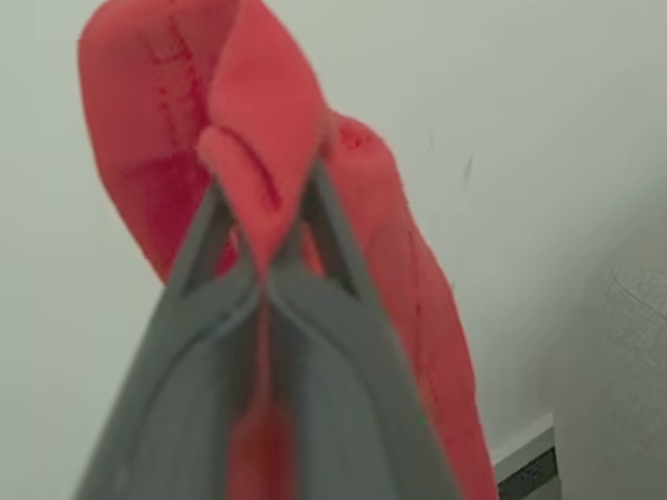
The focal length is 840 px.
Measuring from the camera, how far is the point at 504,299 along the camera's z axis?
0.734 m

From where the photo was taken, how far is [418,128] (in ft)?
2.022

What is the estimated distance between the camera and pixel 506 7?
0.622 m

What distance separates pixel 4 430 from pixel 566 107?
1.611 feet

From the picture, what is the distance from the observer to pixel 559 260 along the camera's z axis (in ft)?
2.477

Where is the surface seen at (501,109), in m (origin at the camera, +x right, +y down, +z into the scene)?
(0.130, -0.110, 0.654)

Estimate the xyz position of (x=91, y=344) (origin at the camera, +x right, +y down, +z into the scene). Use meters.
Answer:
(-0.154, 0.060, 0.530)

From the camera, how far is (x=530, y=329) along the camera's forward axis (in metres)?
0.758

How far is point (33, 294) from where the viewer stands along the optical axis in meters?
0.496

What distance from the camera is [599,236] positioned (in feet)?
2.505

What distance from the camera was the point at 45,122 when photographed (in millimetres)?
461
